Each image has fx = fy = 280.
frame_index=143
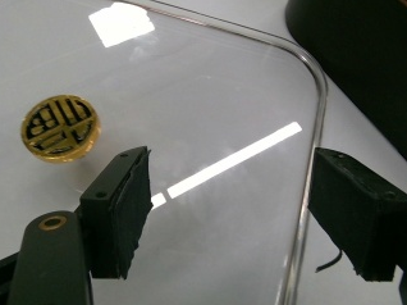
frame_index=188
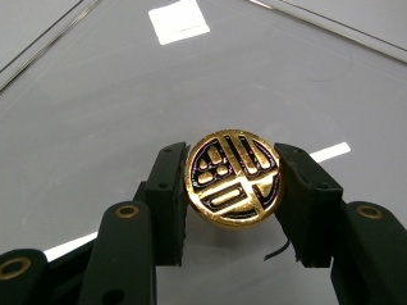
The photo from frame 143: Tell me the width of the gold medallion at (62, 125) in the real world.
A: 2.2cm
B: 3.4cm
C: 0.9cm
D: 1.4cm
B
